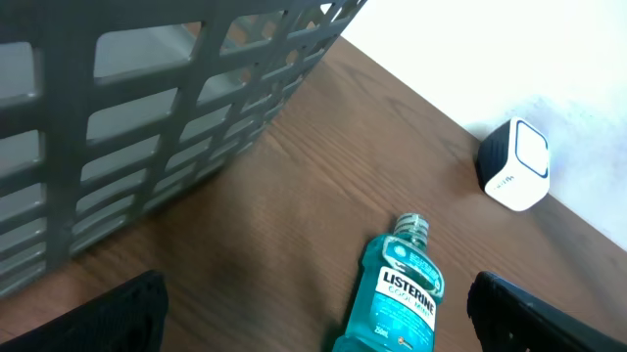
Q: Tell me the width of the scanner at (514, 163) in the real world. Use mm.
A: 123 mm
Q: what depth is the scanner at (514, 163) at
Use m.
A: 0.45 m
